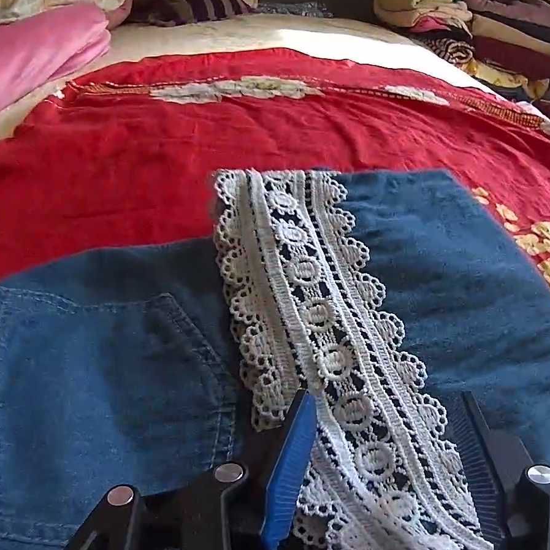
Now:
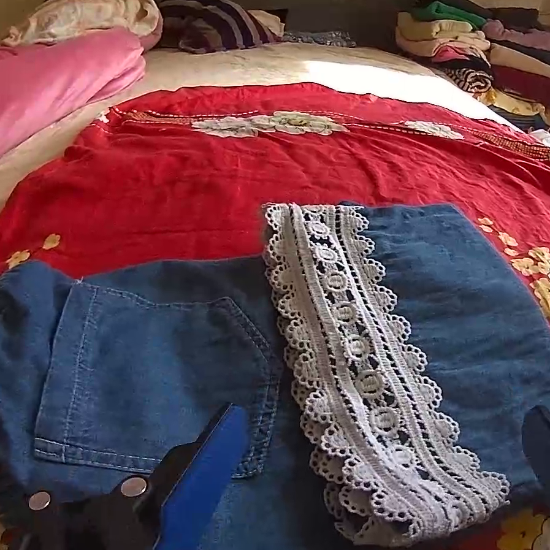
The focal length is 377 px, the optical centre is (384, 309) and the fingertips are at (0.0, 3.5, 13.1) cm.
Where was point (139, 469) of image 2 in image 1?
[61, 541]
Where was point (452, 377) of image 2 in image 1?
[458, 392]
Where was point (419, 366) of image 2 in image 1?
[417, 381]
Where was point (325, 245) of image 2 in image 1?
[291, 222]
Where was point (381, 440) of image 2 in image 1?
[373, 488]
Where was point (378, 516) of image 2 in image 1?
out of view
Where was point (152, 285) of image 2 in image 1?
[80, 282]
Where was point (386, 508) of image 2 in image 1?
out of view
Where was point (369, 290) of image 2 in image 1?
[349, 279]
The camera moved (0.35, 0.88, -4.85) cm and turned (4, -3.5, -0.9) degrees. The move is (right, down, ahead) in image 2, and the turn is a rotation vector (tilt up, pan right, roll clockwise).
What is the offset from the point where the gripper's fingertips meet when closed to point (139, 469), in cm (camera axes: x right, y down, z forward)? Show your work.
Same point in image 1: (61, 541)
Lens distortion: too large to triangulate
Depth by eye ≈ 11.1 cm
Right of the camera ≈ -9.3 cm
Down from the camera ≈ 6.0 cm
Offset = (right, down, depth) - fingertips = (-9.3, 6.0, 11.1) - (0.0, 3.5, 13.1) = (-9.3, 2.5, -2.0) cm
If I closed now, would that point be between the fingertips? no
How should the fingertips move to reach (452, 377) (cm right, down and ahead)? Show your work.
Same point in image 1: (458, 392)
Lens distortion: small
With the camera's turn undone = (458, 392) rotated by (-4, 3.5, 0.9) degrees = (482, 423)
Disparity in y = 423 - 377 = 46 px
Pixels from centre = 423 - 309 = 114 px
Depth = (focal length · move down - pixels from centre · move ahead) / disparity = (377 · 0.88 - 114 · (-4.85)) / 46 = (331.76 - (-552.9)) / 46 = 884.66 / 46 = 19.2 cm
Right of the camera = (x - centre x) · depth / focal length = (452 - 384) · 19.2 / 377 = 3.5 cm
Down from the camera = (y - centre y) · depth / focal length = (377 - 309) · 19.2 / 377 = 3.5 cm
Offset = (right, down, depth) - fingertips = (3.5, 3.5, 19.2) - (0.0, 3.5, 13.1) = (3.5, 0.0, 6.1) cm
If I closed now, would that point be between the fingertips? no
